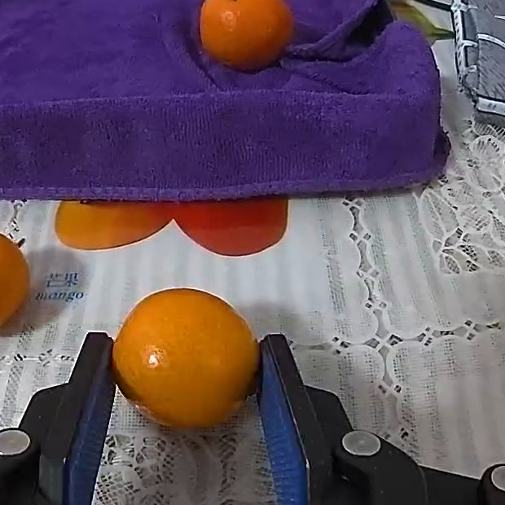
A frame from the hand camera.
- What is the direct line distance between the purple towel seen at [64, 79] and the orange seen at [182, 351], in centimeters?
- 18.0 cm.
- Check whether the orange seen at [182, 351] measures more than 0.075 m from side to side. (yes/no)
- No.
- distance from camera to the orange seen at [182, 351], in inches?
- 4.1 in.
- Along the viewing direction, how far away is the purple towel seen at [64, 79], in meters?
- 0.241 m.
